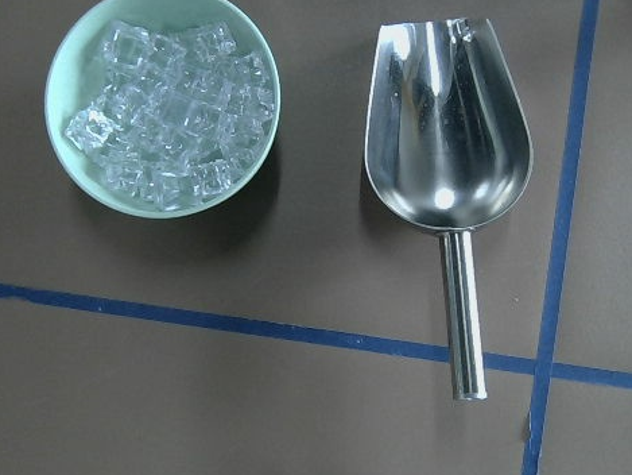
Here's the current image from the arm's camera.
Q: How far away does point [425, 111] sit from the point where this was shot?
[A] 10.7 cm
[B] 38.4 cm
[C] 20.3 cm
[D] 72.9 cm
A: B
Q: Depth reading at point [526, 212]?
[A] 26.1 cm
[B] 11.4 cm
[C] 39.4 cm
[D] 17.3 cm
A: C
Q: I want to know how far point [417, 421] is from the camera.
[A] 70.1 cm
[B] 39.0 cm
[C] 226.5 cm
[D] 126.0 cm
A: B
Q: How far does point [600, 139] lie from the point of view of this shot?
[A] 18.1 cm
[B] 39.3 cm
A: B
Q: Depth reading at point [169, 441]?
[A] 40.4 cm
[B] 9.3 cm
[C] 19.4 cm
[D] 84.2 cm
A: A
